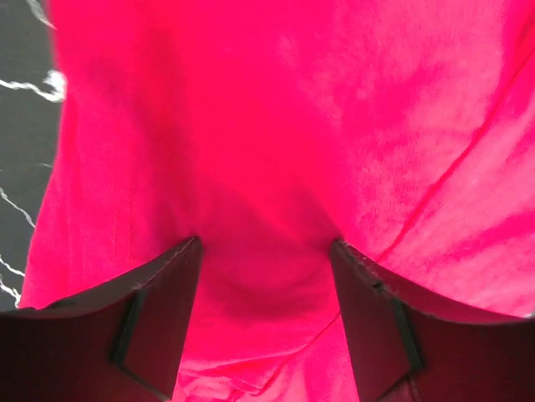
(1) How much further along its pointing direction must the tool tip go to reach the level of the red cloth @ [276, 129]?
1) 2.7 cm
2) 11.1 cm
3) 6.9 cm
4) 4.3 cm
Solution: 1
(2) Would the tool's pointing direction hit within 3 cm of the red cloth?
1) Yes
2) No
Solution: 2
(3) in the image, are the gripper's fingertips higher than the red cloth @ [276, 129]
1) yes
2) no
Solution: 2
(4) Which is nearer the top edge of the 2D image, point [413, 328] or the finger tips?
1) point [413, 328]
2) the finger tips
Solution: 2
